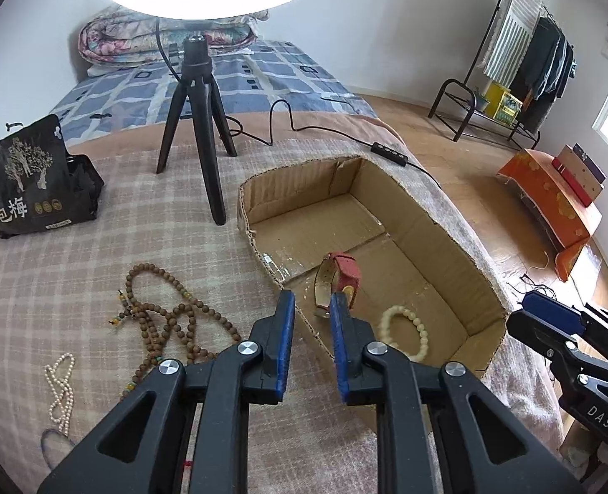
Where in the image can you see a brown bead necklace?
[163, 316]

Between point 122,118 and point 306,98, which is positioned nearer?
point 122,118

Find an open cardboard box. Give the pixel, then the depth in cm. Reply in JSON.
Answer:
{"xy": [447, 241], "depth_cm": 24.2}

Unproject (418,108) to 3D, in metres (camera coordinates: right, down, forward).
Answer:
(0.898, -1.076, 1.665)

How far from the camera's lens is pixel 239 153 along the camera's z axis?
359 millimetres

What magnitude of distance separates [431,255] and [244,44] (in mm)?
1007

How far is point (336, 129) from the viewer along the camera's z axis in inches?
17.81

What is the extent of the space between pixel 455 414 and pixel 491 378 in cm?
27.0

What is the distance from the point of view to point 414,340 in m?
0.224

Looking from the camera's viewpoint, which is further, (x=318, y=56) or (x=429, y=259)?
(x=318, y=56)

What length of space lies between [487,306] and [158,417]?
279 mm

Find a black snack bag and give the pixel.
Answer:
(30, 183)

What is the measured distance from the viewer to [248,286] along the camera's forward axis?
240mm

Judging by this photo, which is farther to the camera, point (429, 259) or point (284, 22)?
point (284, 22)

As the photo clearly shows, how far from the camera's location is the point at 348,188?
1.082 feet

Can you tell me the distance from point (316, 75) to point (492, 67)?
143.8cm

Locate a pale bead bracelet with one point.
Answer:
[406,333]

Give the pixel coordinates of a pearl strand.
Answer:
(61, 387)

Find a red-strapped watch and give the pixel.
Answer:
(341, 279)

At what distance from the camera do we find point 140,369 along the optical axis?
16.7cm

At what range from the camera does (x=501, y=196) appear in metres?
1.138

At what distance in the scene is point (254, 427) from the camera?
165 millimetres

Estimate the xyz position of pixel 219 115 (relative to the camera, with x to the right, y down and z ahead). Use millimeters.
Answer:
(-106, -159, 274)
